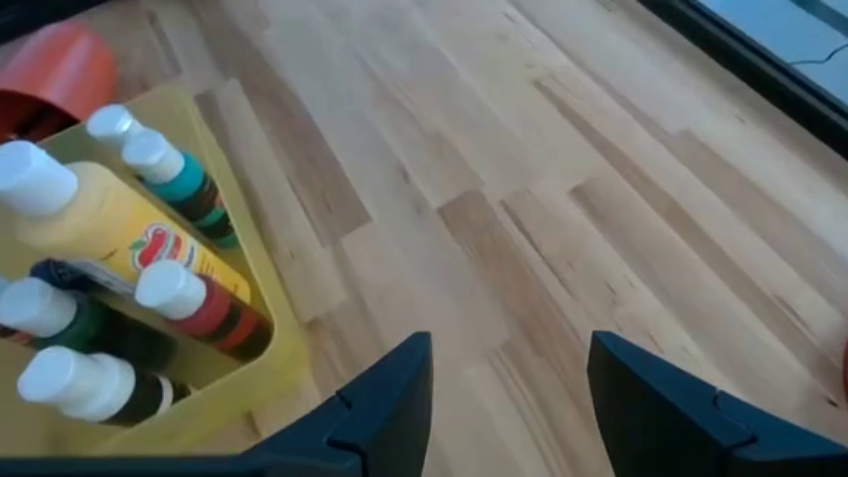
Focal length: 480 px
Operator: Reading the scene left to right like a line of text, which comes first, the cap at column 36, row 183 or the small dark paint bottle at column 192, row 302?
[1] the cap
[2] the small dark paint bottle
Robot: 1
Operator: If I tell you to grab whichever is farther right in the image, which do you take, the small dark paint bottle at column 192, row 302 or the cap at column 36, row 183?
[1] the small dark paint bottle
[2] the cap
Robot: 1
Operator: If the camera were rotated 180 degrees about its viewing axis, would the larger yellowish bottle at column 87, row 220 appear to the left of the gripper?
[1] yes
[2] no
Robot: 2
